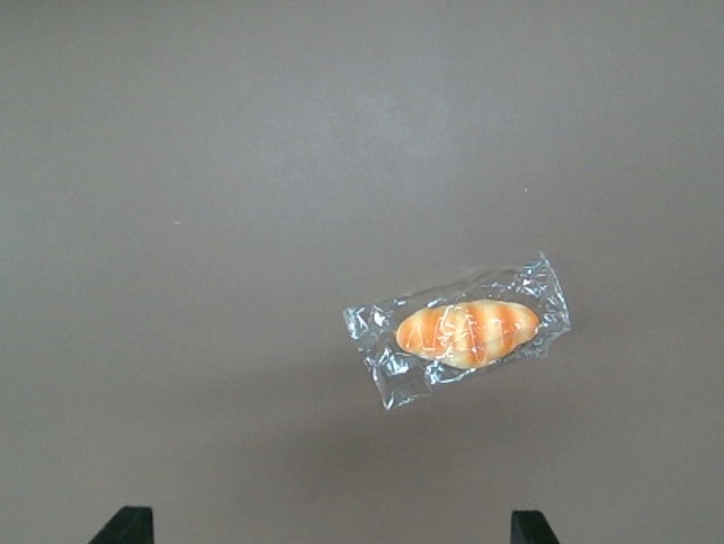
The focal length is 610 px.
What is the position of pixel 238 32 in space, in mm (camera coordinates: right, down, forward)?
(-112, -219, 564)

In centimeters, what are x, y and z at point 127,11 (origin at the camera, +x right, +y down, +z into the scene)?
(-21.4, -23.7, 56.5)

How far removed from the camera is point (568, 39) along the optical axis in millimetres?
556

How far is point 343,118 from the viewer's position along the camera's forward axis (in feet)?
1.863

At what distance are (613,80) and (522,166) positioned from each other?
0.113m

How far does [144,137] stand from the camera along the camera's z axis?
0.575m

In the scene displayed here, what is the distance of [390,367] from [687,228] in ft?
1.015

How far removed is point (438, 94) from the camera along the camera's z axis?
0.564 metres

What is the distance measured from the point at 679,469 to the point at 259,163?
50.5cm

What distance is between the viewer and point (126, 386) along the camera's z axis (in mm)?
595

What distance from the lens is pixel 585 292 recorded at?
57.4 cm

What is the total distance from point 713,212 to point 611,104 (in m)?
0.141

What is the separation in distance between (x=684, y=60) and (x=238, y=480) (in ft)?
1.904

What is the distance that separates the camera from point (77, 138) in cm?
57.7

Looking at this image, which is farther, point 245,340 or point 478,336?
point 245,340

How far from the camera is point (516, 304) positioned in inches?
22.16

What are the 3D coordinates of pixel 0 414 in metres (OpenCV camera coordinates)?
(-0.359, 0.142, 0.602)

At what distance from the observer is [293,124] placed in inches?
22.43

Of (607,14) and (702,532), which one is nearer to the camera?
(607,14)

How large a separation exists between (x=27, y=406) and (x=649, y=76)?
26.53 inches
